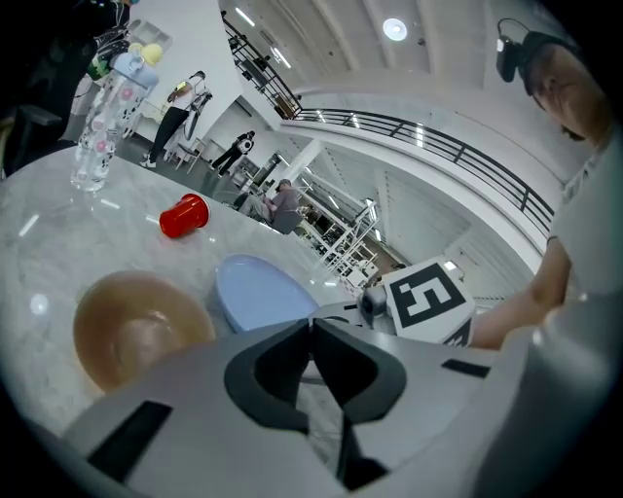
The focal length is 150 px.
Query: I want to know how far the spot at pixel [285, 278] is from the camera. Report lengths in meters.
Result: approximately 0.363 meters
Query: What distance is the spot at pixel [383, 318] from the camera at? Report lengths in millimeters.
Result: approximately 132 millimeters
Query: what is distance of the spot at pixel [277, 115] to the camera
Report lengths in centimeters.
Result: approximately 375.9 centimeters
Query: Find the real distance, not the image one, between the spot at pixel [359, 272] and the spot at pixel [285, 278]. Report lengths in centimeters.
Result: approximately 249.0 centimeters
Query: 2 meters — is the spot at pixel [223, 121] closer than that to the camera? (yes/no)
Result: no
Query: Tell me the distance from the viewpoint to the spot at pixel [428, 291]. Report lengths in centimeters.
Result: approximately 10.8 centimeters
